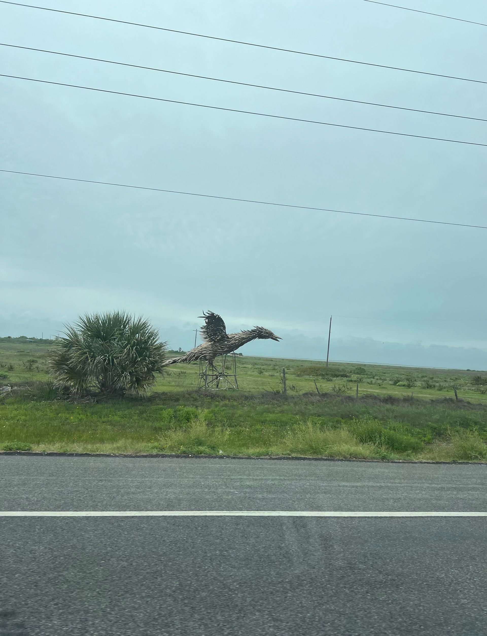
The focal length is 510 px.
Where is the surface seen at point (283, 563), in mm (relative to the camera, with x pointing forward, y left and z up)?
(4117, -325, -1997)

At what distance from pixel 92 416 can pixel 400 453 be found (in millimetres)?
10099

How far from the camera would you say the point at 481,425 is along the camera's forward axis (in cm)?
1864

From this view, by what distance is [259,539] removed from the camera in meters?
4.68

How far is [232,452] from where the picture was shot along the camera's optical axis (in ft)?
33.9

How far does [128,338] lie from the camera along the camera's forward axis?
2030 cm

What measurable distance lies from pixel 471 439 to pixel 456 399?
597 inches

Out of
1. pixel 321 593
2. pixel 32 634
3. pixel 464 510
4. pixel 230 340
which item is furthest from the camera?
pixel 230 340

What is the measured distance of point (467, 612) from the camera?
3.48m

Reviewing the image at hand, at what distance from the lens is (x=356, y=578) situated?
392 cm

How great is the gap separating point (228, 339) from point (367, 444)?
1369cm

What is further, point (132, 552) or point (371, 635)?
point (132, 552)

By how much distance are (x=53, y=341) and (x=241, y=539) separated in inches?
697

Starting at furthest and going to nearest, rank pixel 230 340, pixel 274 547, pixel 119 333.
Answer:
pixel 230 340 → pixel 119 333 → pixel 274 547

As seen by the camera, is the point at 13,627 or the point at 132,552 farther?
the point at 132,552

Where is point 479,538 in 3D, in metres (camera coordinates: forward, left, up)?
(5.03, -2.35, -2.19)

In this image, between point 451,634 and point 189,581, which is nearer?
point 451,634

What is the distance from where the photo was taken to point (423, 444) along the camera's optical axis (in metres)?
13.8

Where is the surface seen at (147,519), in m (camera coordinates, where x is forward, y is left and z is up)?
(5.19, 0.98, -2.06)

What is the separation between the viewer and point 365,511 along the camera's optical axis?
5809mm

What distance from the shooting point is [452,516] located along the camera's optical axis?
19.0ft

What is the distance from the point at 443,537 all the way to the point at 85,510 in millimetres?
3681

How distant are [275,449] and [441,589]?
24.3 ft
